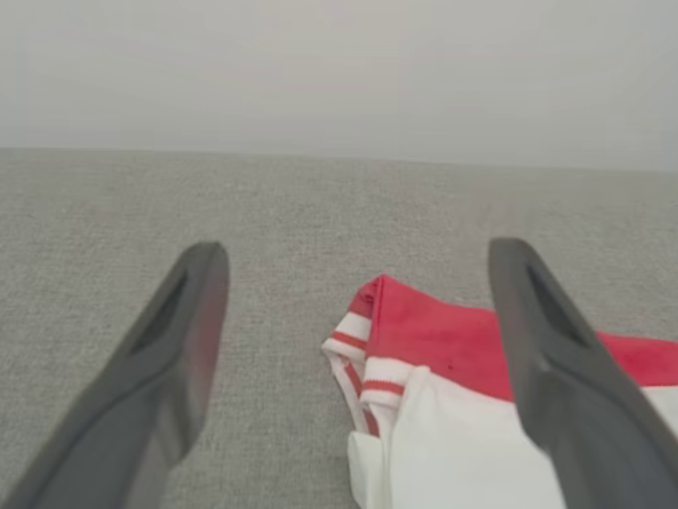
From this vantage point, how far off is the point at (x=582, y=11)?
A) 0.604 meters
B) 1.056 meters
C) 0.346 meters
Answer:
A
From this vantage point, how far off is the point at (x=374, y=241)?
A) 0.882 meters
B) 0.560 meters
C) 0.226 meters
D) 0.355 meters
Answer:
D
From this vantage point, how far off is the point at (x=262, y=388)?
A) 0.456 meters
B) 0.268 meters
C) 0.157 meters
D) 0.779 meters
Answer:
B
From this vantage point, how far off is the point at (x=18, y=417)?
A) 0.254 meters
B) 0.806 meters
C) 1.435 meters
D) 0.453 meters
Answer:
A
